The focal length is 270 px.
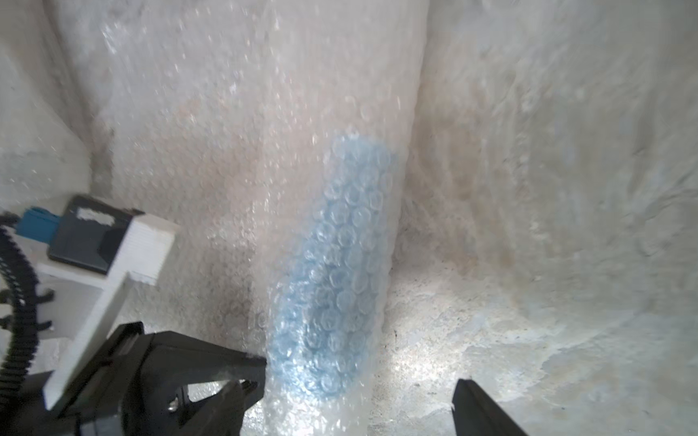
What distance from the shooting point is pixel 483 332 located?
158 mm

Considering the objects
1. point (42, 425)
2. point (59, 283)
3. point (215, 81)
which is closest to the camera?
point (42, 425)

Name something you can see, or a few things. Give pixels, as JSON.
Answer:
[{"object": "light-blue vase", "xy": [333, 273]}]

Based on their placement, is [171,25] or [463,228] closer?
[463,228]

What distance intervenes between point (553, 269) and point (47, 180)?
39.7 cm

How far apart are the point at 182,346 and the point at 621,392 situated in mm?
253

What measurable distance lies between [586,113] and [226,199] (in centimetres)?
23.8

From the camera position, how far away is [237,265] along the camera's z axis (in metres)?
0.216

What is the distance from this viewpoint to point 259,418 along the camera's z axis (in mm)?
209

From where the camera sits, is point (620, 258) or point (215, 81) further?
point (215, 81)

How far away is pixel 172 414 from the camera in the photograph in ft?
0.515

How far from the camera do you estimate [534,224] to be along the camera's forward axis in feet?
0.496

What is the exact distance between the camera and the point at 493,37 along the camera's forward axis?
0.159 meters

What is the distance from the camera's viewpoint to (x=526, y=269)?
15.2 cm

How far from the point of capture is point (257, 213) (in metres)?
0.209

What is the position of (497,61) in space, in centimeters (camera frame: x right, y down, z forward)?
(8.4, -8.2, 15.8)

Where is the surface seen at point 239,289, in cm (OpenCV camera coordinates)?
(-8.8, 5.4, 21.5)

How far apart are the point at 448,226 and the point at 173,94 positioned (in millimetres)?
246
